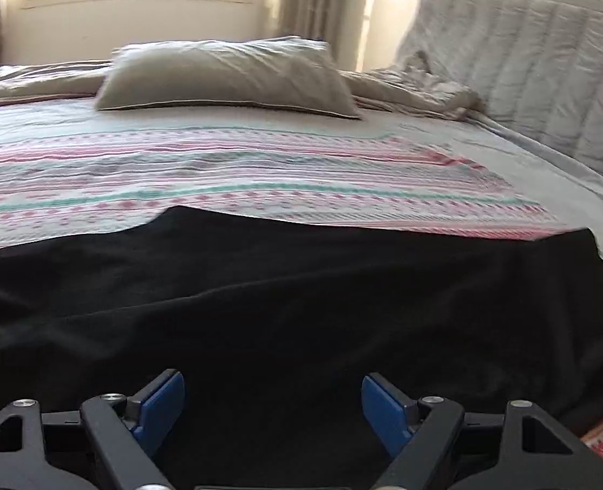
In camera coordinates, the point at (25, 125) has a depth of 0.664 m.
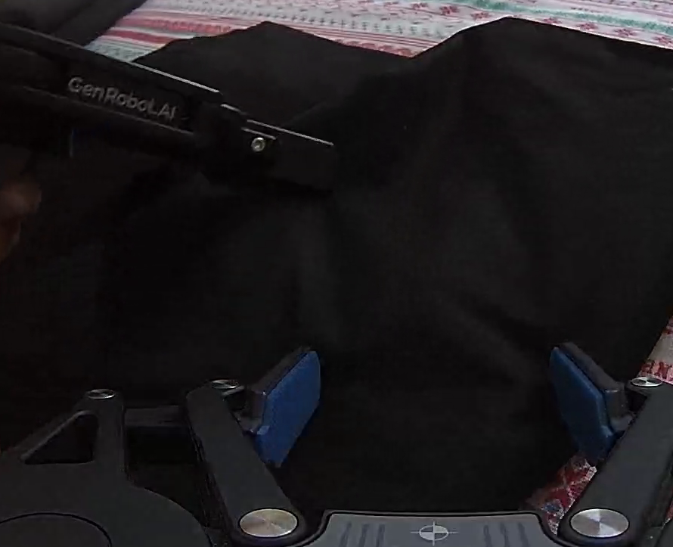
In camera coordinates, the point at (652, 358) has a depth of 0.149 m.
